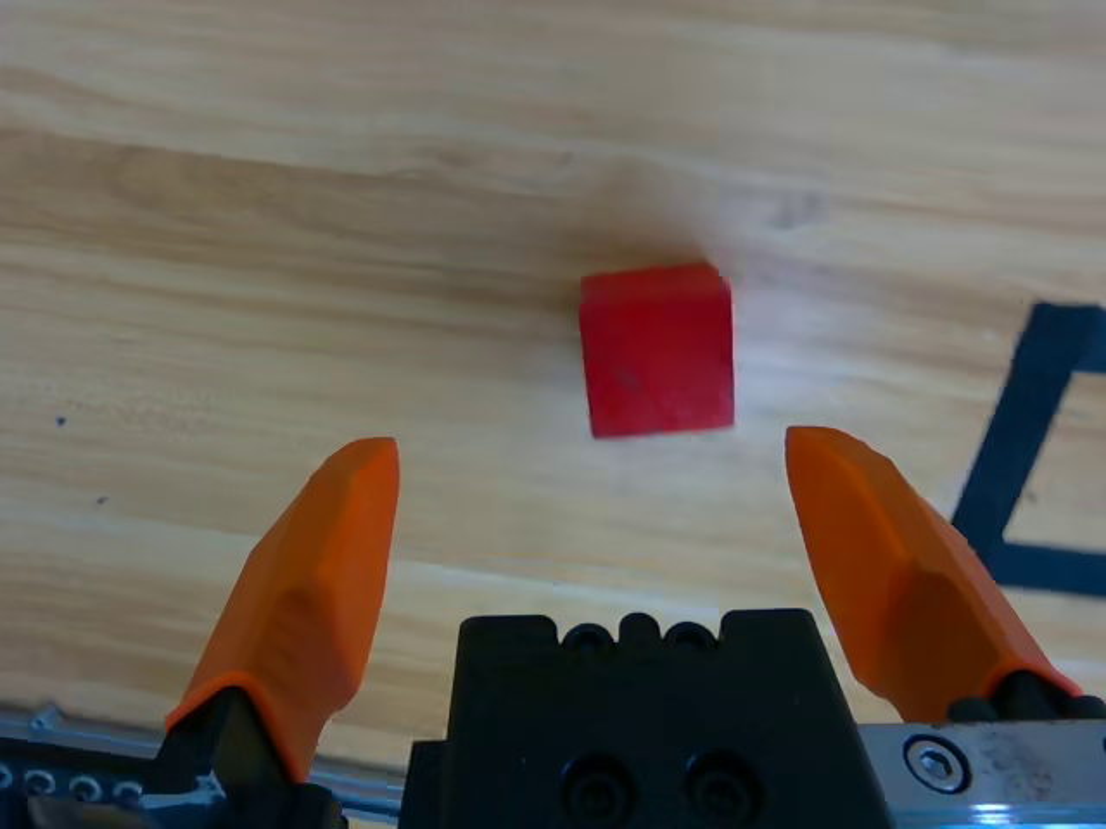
The depth of the red cube at x=659, y=323 is 0.177 meters.
Width-wise, the red cube at x=659, y=323 comes in at 0.039 meters.
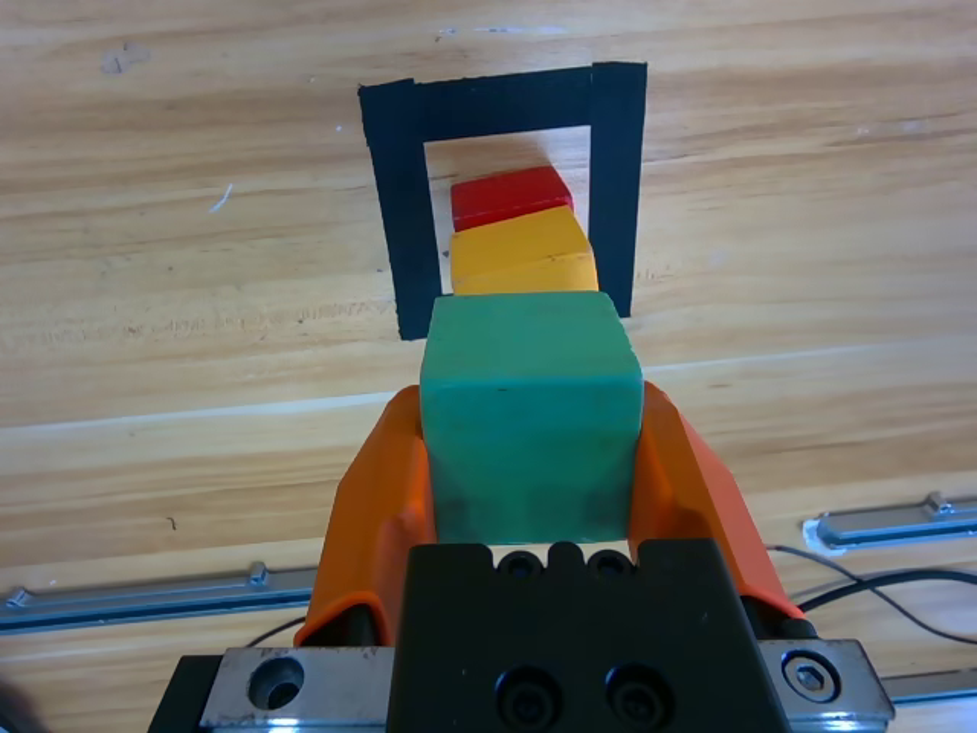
The depth of the rectangular block at x=530, y=377 is 0.106 meters.
Width-wise, the rectangular block at x=530, y=377 comes in at 0.040 meters.
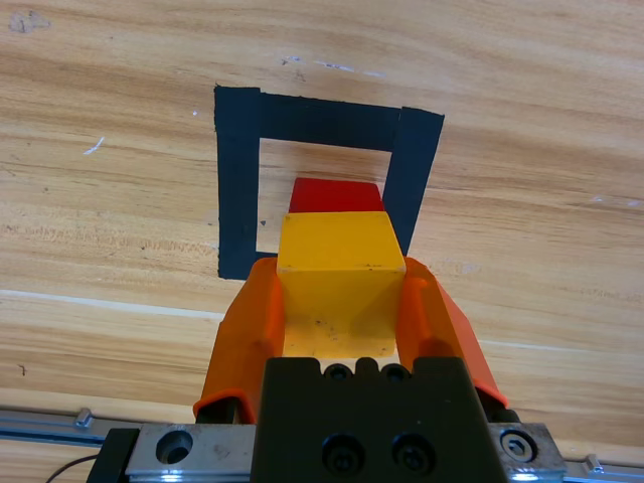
The depth of the yellow cube at x=340, y=262 is 0.129 meters.
Width-wise, the yellow cube at x=340, y=262 comes in at 0.039 meters.
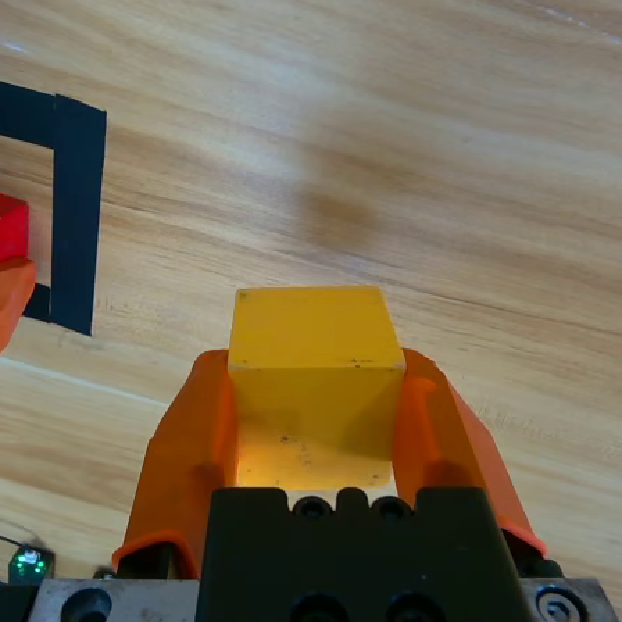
The depth of the yellow cube at x=315, y=358 is 0.128 meters.
